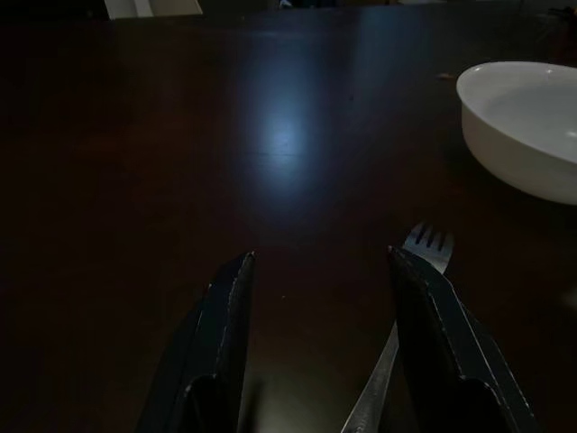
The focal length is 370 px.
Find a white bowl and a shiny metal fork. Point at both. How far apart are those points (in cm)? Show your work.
White bowl: at (519, 104), depth ~ 29.7 cm
Shiny metal fork: at (434, 248), depth ~ 21.9 cm
Difference across the image ~ 14.7 cm
Depth difference = 29.7 - 21.9 = 7.8 cm
Distance = sqrt(difference across the image**2 + depth difference**2) = sqrt(14.7**2 + 7.8**2) = 16.6 cm
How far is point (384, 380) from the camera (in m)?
0.16
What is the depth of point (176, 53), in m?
0.43
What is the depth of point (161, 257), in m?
0.21
